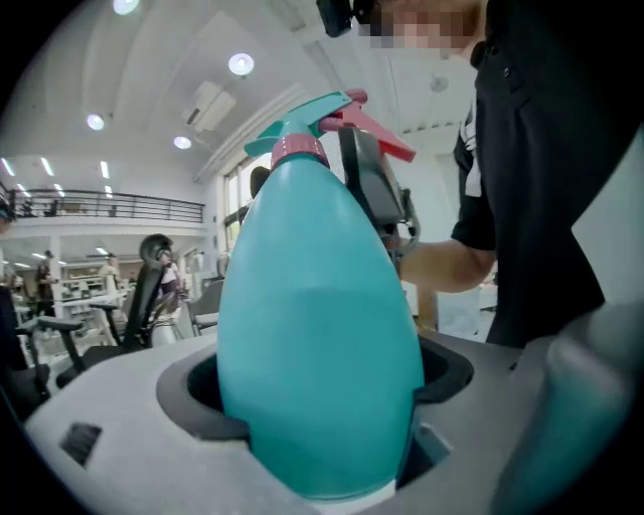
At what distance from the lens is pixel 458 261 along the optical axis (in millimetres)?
222

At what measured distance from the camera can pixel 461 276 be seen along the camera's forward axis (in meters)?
0.223

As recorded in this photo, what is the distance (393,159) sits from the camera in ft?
7.052

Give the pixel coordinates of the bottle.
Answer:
(317, 331)

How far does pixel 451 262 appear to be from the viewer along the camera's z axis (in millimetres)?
226
